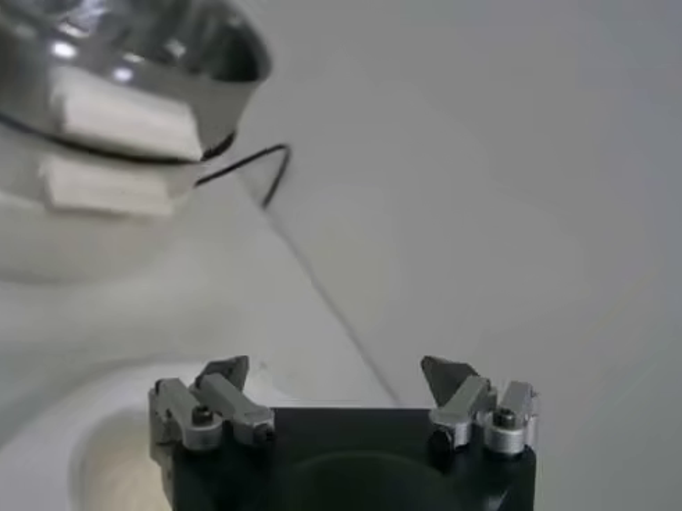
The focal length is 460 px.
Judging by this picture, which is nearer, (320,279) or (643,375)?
(643,375)

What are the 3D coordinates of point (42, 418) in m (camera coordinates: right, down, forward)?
(-0.196, 0.107, 0.285)

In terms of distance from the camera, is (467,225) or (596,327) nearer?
(596,327)

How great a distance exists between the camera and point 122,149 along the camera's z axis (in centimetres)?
28.3

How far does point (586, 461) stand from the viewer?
1.345 feet

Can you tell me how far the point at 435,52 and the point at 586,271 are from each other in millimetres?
277

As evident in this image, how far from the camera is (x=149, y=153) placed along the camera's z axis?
0.294 meters

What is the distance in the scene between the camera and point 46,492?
0.267 meters

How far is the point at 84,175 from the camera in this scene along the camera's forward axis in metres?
0.290

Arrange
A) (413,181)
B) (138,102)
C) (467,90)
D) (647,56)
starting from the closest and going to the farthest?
(138,102)
(647,56)
(467,90)
(413,181)

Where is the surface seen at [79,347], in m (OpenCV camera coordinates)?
(-0.196, 0.069, 0.329)

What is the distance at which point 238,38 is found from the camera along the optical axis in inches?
15.27

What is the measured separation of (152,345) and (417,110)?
373 mm

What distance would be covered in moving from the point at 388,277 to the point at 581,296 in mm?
217

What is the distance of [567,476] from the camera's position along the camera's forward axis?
422 mm

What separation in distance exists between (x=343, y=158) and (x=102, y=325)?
36.7 cm

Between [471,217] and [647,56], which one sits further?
[471,217]

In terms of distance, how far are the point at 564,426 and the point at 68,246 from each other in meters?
0.450

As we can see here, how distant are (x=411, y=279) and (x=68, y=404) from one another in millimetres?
366

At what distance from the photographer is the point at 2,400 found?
283 mm

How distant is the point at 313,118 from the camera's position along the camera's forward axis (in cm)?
63.9

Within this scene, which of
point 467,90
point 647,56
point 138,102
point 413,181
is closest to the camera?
point 138,102

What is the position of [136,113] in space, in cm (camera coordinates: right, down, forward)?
(-12.7, -8.9, 27.6)
